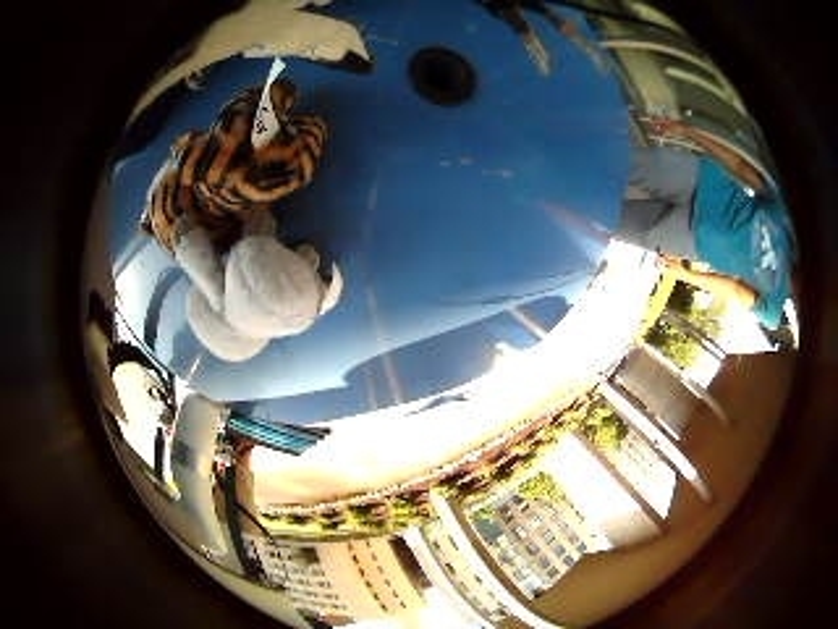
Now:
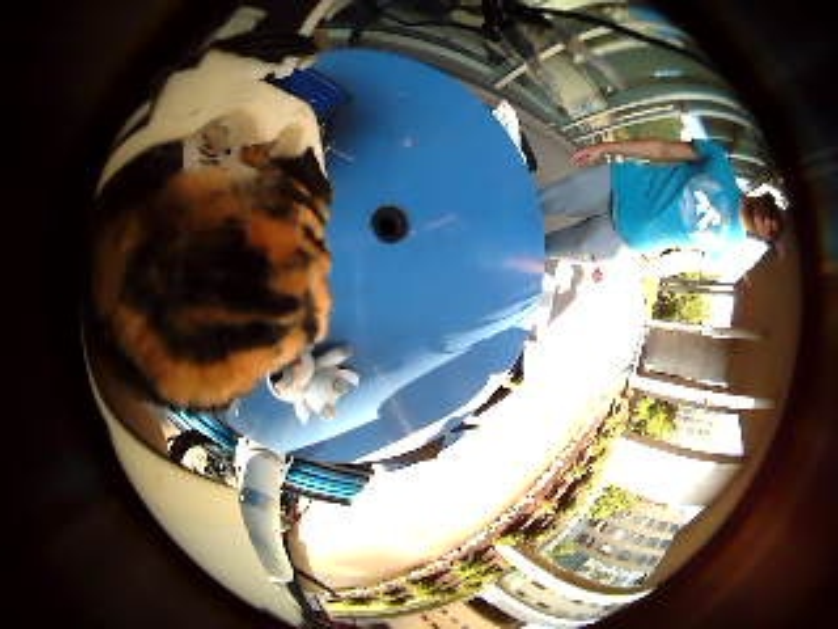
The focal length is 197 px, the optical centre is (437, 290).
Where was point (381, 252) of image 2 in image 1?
[408, 113]
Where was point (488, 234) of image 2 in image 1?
[572, 166]
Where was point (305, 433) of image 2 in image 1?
[240, 386]
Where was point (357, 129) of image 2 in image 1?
out of view
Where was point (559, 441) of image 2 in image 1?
[520, 413]
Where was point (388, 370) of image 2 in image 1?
[370, 325]
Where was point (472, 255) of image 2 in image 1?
[547, 184]
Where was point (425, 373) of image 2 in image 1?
[426, 338]
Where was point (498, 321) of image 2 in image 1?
[540, 290]
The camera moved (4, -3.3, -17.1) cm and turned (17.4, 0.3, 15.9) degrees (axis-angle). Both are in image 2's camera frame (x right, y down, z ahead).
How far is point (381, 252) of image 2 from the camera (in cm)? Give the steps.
Match in image 1: (408, 113)
Lens distortion: too large to triangulate
Depth: about 35.4 cm
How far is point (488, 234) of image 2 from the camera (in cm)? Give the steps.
Match in image 1: (572, 166)
Lens distortion: too large to triangulate
Depth: about 47.9 cm
